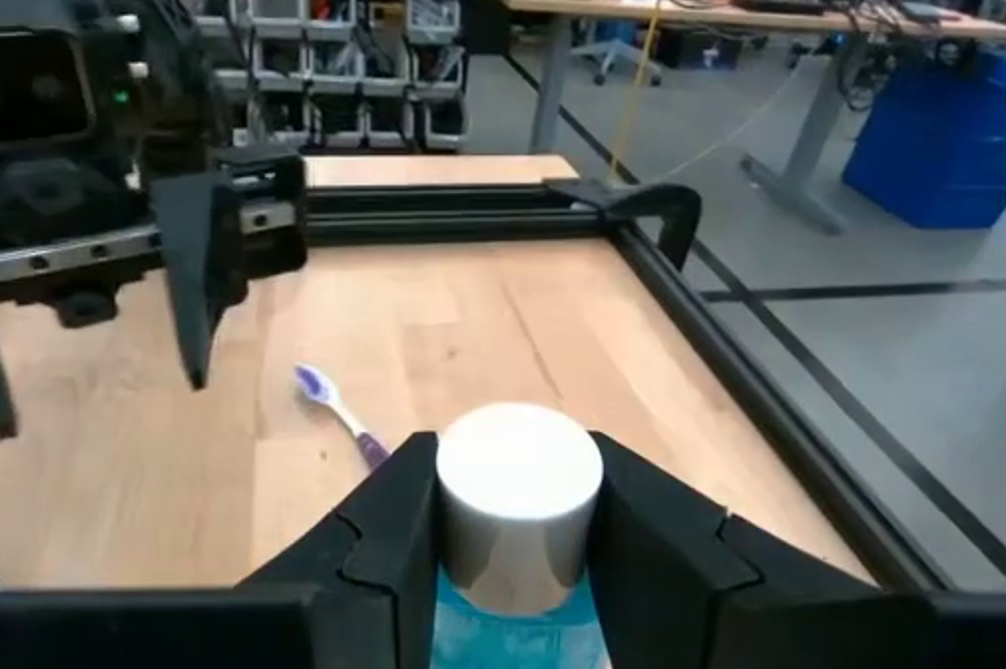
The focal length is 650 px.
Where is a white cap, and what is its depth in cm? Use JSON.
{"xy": [516, 456], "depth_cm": 8.6}
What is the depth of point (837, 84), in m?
2.512
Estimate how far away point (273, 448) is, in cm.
35.4
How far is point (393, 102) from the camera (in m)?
2.053
